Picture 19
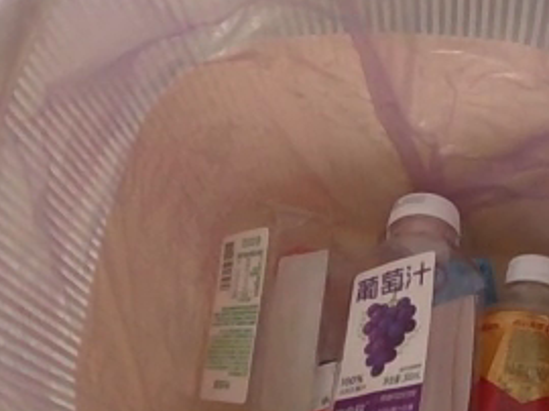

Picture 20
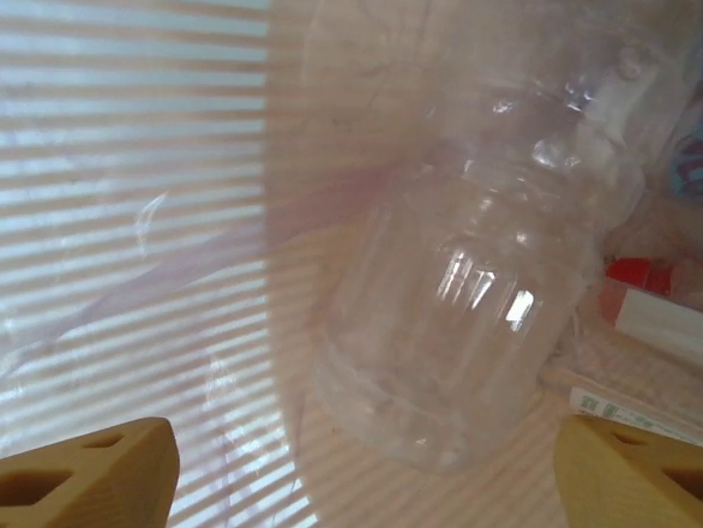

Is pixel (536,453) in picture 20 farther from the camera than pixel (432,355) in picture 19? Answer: No.
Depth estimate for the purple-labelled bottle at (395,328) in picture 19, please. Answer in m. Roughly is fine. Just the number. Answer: 0.39
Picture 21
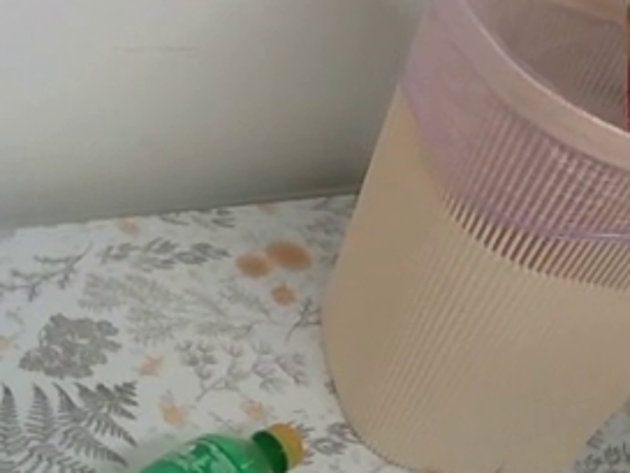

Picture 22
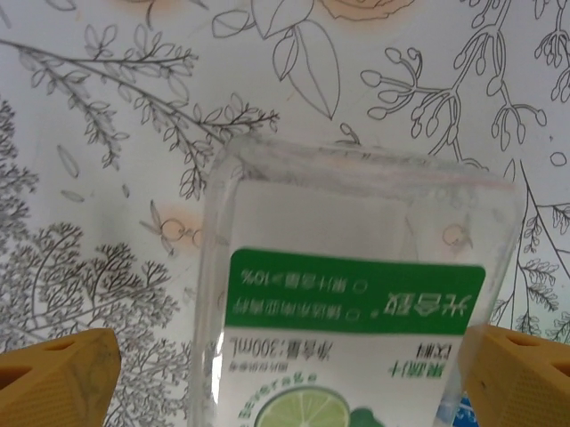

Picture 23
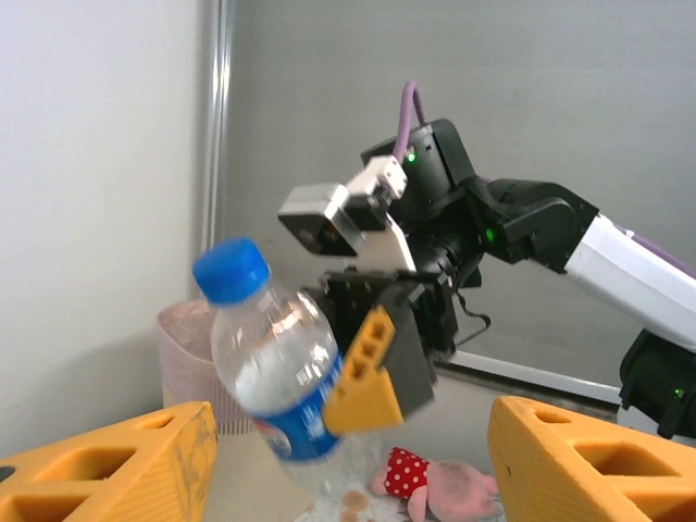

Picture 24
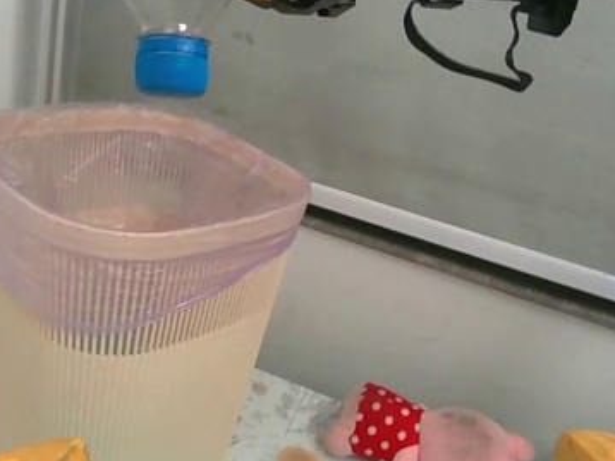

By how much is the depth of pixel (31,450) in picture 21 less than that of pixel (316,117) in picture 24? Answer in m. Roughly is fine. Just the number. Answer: 0.27
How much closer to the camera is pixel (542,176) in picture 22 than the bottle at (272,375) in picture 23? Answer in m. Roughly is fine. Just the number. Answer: 0.08
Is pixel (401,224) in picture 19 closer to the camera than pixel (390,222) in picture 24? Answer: Yes.
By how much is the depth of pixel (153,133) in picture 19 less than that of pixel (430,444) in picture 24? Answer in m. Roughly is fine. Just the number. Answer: 0.29
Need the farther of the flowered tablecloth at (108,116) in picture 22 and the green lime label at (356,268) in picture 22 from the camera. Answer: flowered tablecloth
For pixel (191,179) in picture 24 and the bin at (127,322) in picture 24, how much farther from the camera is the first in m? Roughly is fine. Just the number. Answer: 0.20
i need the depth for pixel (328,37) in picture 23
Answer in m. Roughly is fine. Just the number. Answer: 0.84
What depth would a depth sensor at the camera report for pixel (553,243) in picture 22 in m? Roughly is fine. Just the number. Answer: 0.12
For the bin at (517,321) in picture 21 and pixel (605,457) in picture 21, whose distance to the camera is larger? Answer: pixel (605,457) in picture 21
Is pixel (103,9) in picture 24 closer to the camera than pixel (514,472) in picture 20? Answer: No.
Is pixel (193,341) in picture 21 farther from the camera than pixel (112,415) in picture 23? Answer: No.
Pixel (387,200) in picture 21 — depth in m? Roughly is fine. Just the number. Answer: 0.61
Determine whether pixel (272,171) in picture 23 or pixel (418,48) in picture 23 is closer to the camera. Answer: pixel (418,48) in picture 23
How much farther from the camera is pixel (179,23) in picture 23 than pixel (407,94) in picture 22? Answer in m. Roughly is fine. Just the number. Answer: 0.73
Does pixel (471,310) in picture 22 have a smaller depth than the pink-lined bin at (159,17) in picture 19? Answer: Yes.
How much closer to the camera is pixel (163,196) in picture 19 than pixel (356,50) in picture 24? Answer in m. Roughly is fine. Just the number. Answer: 0.37
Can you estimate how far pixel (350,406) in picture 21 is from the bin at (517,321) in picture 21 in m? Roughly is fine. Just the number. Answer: 0.17
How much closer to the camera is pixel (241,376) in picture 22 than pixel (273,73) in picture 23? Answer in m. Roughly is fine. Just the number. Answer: 0.82
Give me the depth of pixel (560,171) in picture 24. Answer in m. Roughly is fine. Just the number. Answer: 0.75
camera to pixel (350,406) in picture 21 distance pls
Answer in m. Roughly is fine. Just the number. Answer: 0.66
